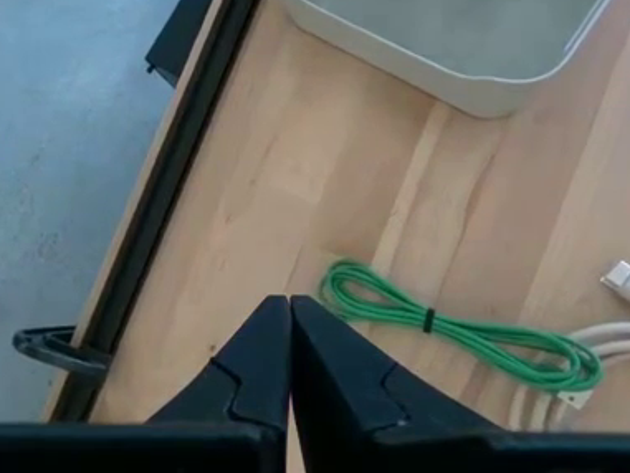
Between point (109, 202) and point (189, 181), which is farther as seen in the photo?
point (109, 202)

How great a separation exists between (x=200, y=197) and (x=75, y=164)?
1.104m

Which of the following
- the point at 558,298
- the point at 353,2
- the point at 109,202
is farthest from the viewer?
the point at 109,202

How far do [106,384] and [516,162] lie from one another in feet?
1.060

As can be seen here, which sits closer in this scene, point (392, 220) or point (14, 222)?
point (392, 220)

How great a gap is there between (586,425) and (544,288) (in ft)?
0.268

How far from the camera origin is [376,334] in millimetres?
362

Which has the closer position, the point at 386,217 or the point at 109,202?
the point at 386,217

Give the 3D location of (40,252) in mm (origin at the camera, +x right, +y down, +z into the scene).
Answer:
(-719, 42, 1315)

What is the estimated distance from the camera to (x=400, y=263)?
36.5cm

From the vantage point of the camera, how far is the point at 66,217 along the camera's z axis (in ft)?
4.322

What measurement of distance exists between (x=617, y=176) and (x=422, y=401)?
339mm

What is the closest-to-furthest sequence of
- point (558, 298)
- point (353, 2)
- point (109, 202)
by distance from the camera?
1. point (558, 298)
2. point (353, 2)
3. point (109, 202)

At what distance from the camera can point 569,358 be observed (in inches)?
12.88

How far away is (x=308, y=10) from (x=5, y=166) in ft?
4.348

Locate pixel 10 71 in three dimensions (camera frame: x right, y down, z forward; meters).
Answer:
(-0.866, -0.471, 1.403)

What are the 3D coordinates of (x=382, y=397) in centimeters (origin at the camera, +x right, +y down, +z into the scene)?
(0.8, 2.0, 6.7)

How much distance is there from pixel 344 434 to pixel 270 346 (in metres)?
0.018

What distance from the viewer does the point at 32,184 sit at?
134.4cm

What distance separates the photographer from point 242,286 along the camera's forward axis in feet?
1.237

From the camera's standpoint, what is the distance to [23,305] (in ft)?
4.269

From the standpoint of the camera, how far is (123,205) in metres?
1.300

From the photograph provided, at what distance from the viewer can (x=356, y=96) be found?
1.260 feet
